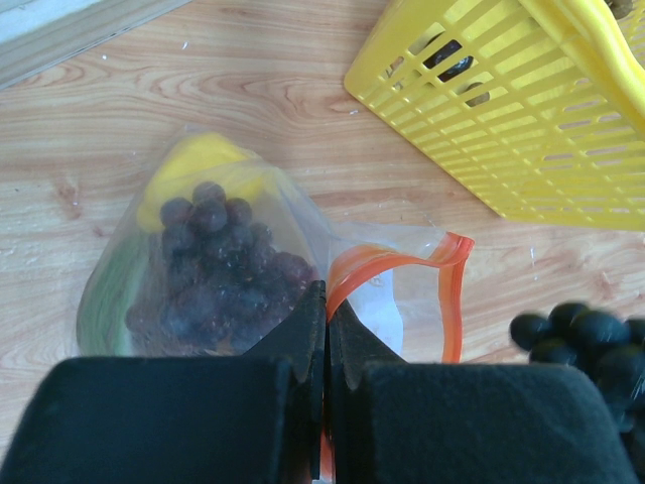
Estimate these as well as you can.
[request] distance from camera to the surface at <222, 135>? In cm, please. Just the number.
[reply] 34.4
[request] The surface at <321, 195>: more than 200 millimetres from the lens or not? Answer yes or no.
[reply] yes
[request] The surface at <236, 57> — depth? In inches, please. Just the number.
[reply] 13.8
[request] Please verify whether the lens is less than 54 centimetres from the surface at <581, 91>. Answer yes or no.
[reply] yes
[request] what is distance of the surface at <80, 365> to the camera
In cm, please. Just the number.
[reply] 3.3
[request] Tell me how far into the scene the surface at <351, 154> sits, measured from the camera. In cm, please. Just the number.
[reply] 39.3
